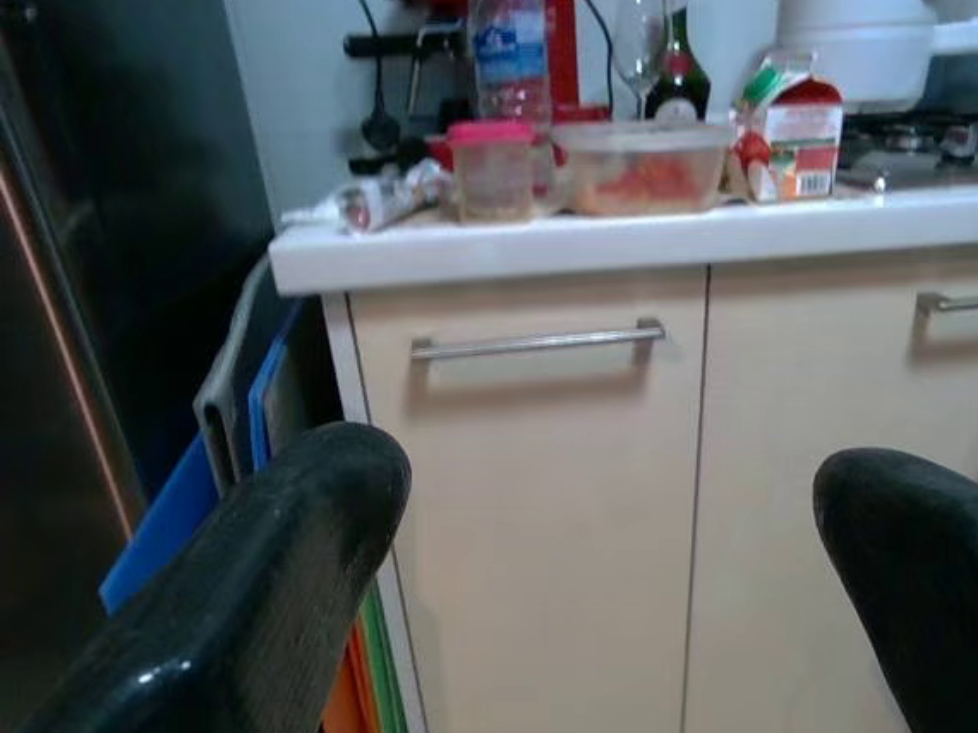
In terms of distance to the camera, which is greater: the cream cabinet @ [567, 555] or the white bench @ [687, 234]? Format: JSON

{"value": "cream cabinet"}

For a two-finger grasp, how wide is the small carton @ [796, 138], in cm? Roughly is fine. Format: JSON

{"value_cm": 8}

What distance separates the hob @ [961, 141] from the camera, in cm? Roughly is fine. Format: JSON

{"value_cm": 60}

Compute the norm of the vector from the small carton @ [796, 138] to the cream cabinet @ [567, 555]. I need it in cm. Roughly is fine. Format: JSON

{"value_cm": 41}

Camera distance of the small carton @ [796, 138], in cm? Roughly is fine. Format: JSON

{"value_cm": 54}

